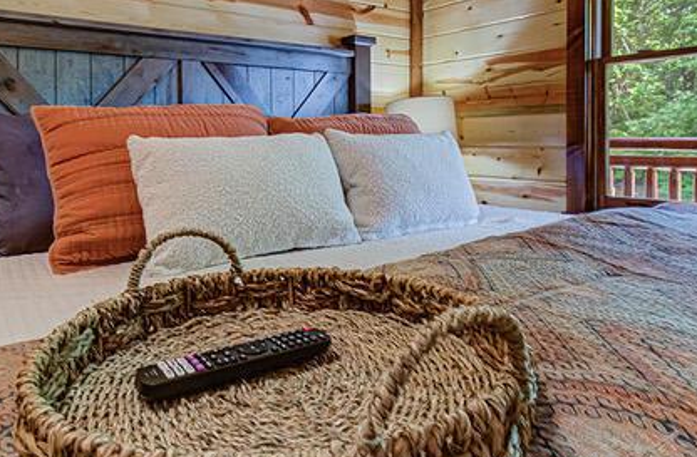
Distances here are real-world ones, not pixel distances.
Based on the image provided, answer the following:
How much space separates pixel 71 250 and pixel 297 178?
1.95 ft

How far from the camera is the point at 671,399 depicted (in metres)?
0.59

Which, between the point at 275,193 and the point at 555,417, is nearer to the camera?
the point at 555,417

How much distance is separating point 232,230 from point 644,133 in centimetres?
206

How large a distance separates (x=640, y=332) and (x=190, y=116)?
54.1 inches

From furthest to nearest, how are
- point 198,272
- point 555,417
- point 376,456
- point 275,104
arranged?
1. point 275,104
2. point 198,272
3. point 555,417
4. point 376,456

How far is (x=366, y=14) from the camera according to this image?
3150 millimetres

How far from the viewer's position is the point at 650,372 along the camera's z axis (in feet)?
2.12

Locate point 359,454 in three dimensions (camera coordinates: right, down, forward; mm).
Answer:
(6, 138, 355)

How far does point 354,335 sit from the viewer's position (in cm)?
73

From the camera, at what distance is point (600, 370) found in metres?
0.65

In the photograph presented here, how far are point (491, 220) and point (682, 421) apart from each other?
5.50 ft

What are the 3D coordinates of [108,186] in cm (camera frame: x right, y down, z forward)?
(-61, -11, 146)

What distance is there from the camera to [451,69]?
10.7ft

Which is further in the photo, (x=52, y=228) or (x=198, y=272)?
(x=52, y=228)

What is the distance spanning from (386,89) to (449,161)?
129cm

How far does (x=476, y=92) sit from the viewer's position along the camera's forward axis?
3.15 metres

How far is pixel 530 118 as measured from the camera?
293 centimetres

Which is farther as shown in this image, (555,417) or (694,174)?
(694,174)

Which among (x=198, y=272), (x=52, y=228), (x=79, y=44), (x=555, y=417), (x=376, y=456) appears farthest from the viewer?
(x=79, y=44)

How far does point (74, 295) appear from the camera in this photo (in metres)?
1.14

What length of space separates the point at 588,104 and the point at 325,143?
144 cm

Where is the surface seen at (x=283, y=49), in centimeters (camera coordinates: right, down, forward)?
(-29, -78, 263)
